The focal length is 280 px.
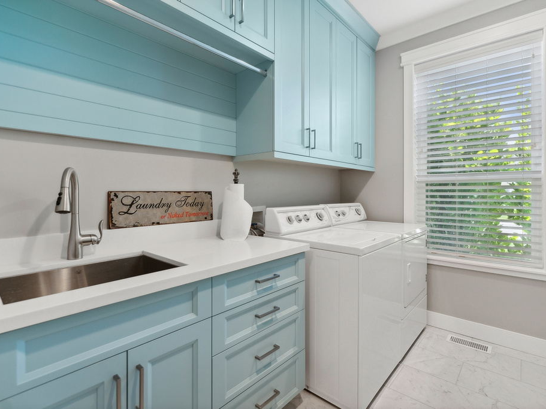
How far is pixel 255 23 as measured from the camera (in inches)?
58.8

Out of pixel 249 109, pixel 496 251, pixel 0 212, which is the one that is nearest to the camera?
pixel 0 212

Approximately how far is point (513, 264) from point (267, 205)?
74.4 inches

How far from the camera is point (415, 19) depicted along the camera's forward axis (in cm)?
233

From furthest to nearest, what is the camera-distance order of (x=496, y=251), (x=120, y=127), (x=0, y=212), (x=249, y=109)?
1. (x=496, y=251)
2. (x=249, y=109)
3. (x=120, y=127)
4. (x=0, y=212)

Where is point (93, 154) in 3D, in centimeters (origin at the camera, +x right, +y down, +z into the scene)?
(-82, -23, 131)

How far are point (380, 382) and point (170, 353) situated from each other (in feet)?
4.19

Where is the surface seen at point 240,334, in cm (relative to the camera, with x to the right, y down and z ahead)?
(-13, 54, 117)

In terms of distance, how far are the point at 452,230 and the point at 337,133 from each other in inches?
49.8

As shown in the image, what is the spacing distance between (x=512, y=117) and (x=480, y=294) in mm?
1368

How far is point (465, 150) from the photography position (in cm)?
221

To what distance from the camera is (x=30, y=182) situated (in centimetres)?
116

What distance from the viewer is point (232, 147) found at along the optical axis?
1.82 metres

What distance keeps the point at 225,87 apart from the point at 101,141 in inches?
31.6

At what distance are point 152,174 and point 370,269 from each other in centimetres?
125

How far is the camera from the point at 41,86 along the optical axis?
3.76 ft

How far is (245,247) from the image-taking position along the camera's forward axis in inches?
57.0

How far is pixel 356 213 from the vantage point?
101 inches

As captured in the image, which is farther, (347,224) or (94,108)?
(347,224)

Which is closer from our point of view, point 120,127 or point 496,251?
point 120,127

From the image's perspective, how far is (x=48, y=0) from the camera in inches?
45.5

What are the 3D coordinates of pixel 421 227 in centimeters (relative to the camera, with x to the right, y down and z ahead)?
(119, 18, 221)

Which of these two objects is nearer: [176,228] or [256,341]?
[256,341]
